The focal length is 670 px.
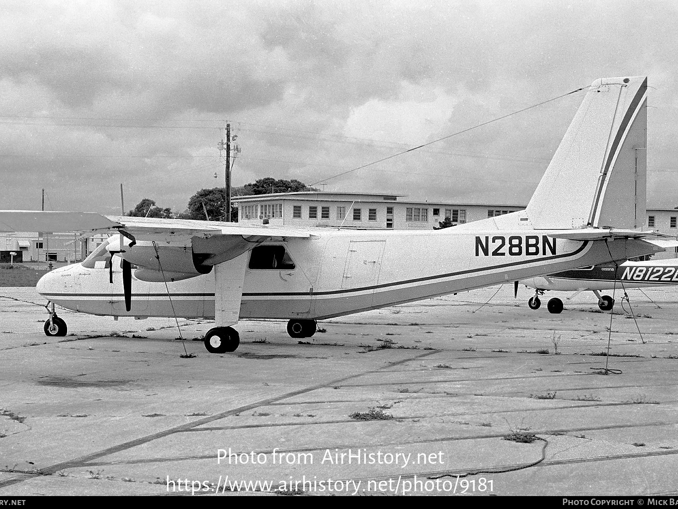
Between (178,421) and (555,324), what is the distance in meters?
15.8

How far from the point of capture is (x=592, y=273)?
2552 cm

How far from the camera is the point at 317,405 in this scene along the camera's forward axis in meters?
9.55

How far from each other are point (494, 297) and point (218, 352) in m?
21.1

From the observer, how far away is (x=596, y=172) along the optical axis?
15.3 m

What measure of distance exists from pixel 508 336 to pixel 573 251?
157 inches

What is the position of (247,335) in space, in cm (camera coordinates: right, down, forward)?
(-252, 223, 1842)

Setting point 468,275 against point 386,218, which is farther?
point 386,218

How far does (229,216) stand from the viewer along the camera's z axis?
42879 mm

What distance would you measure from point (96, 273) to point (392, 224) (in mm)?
53141

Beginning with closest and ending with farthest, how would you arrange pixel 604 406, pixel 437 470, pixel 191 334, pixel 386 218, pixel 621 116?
pixel 437 470
pixel 604 406
pixel 621 116
pixel 191 334
pixel 386 218

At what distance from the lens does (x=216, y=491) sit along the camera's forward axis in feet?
19.7

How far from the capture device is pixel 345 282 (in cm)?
1590

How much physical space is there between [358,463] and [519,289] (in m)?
36.4

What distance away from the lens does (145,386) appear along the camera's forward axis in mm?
11090

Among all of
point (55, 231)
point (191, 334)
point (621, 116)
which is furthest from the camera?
point (191, 334)

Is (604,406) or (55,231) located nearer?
(604,406)

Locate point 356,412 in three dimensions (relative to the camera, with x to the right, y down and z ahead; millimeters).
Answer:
(230, 2122, 8988)

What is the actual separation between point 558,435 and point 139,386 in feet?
22.0

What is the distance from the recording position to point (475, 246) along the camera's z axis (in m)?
15.5

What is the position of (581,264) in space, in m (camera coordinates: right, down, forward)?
(5.53, 0.24, 15.33)

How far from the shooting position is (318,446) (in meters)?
7.42

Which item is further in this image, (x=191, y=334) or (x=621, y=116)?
(x=191, y=334)
